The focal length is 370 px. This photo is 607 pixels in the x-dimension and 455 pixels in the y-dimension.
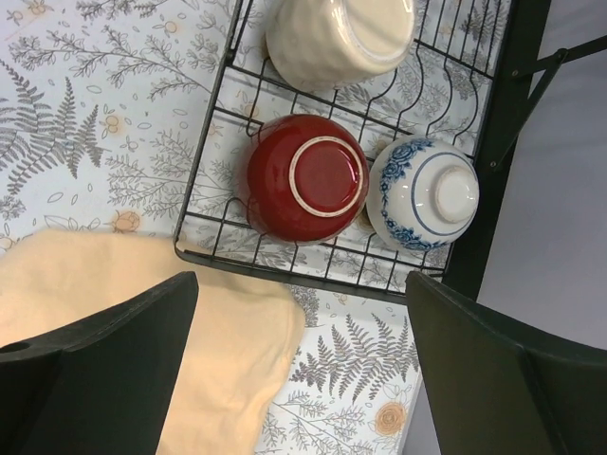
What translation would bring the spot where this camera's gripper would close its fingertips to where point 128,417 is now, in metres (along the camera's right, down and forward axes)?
(-0.042, 0.027, -0.057)

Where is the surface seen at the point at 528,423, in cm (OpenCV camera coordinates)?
(4.1, 3.5, 6.8)

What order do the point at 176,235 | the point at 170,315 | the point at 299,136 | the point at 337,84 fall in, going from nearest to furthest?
the point at 170,315, the point at 299,136, the point at 337,84, the point at 176,235

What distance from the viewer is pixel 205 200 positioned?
0.333 metres

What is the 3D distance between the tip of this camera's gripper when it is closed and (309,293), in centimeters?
23.1

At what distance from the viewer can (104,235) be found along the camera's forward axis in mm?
299

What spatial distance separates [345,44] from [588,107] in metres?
0.282

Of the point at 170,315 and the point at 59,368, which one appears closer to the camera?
the point at 59,368

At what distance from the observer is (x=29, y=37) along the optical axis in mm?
279

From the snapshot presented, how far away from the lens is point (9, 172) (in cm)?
28.2

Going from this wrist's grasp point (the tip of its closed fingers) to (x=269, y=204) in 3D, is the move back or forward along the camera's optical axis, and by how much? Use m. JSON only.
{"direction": "forward", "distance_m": 0.135}

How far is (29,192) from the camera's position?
0.944 feet

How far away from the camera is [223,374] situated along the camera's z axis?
32.3cm

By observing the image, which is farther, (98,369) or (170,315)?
(170,315)

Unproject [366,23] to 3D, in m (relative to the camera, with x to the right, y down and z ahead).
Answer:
(0.043, -0.142, 0.252)

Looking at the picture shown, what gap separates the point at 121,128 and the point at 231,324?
188 millimetres

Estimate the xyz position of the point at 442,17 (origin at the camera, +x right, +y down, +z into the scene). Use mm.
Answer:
(149, -231, 397)

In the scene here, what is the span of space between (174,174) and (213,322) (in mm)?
132

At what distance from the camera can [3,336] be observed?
254mm

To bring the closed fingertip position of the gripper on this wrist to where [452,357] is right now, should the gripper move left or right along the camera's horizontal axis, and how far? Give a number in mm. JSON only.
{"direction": "right", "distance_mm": 42}

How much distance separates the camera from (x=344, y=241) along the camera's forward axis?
0.376 meters

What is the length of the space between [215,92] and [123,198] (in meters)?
0.119

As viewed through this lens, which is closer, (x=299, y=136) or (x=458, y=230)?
(x=299, y=136)

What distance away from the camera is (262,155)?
0.288 metres

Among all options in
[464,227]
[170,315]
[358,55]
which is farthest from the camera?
[464,227]

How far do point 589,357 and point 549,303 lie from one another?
1.139 feet

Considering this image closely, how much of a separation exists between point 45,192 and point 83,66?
0.105m
